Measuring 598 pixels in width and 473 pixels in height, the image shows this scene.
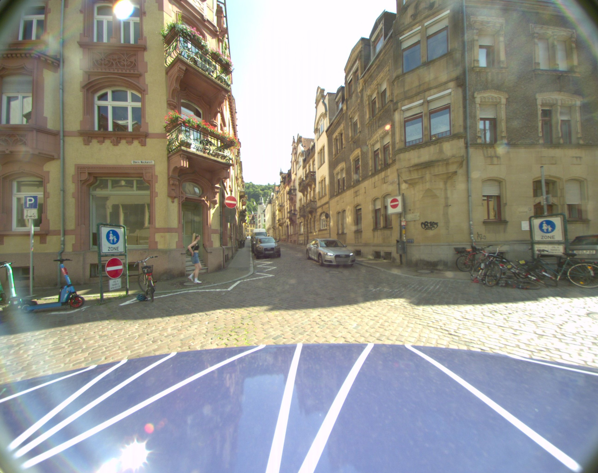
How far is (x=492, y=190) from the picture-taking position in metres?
9.42

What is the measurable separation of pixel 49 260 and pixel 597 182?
23082 millimetres

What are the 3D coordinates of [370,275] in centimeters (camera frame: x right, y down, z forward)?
(308, 161, 923)

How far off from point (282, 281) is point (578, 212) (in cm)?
1410

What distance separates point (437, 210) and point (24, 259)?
1610 centimetres

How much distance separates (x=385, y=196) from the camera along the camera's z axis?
1191cm

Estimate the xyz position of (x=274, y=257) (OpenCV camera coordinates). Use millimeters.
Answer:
(-2009, 1468, 16298)

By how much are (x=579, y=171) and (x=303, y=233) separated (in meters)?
24.6

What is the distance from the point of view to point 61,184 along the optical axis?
7.75 m

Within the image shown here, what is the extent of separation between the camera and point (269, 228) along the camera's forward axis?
78852 mm

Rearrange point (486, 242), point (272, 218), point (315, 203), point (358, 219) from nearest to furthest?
point (486, 242)
point (358, 219)
point (315, 203)
point (272, 218)

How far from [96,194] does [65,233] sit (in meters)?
1.92

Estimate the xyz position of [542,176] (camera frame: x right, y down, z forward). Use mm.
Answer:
(10868, -2812, 9437)

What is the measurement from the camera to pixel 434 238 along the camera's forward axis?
30.1 feet

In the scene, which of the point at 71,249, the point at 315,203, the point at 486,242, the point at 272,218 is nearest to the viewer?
the point at 71,249

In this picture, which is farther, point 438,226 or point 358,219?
point 358,219

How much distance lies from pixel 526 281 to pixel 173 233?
11833 millimetres

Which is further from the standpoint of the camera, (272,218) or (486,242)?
(272,218)

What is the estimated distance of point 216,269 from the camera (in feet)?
31.6

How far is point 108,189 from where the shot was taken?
8.23m

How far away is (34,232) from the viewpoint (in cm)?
798

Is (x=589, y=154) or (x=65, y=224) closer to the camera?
(x=65, y=224)

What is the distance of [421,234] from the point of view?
373 inches
